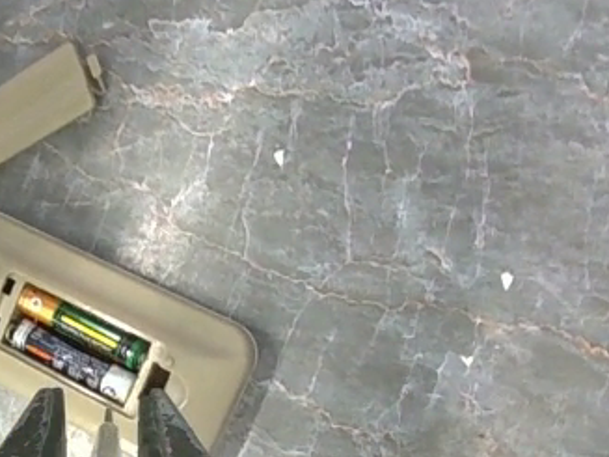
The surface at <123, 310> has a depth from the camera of 235 millimeters.
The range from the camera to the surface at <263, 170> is 250 millimeters.
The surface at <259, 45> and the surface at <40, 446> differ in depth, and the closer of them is the surface at <40, 446>.
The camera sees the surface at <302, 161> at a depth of 248 millimeters.
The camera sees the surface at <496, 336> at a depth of 236 millimeters.
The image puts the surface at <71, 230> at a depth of 256 millimeters.
